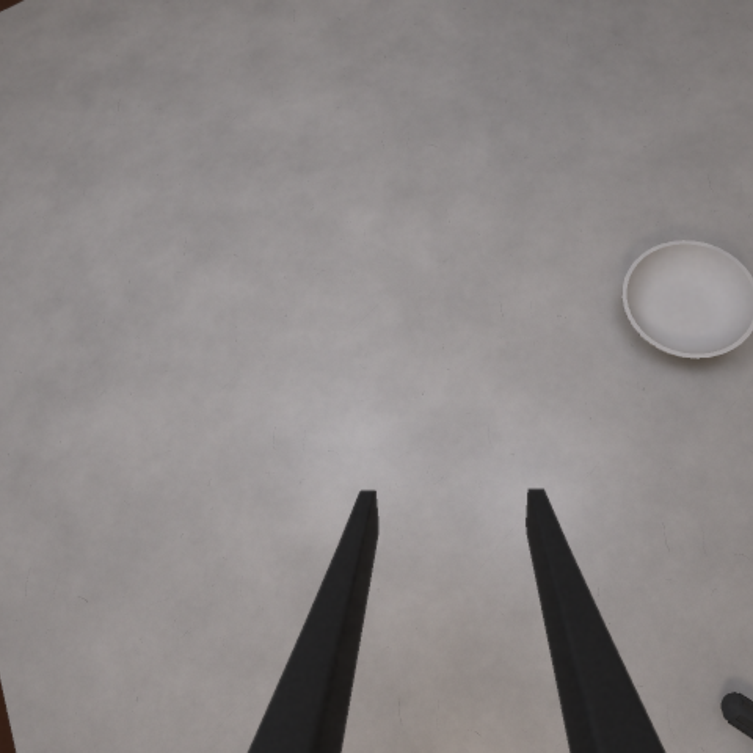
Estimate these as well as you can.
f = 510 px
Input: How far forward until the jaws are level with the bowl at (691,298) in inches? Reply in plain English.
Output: Approx. 11 inches.
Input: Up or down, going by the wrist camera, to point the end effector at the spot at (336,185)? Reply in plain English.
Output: The answer is up.
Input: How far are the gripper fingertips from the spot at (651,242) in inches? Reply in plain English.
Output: Something like 14 inches.
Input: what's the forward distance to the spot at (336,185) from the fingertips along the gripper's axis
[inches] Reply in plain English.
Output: About 15 inches.
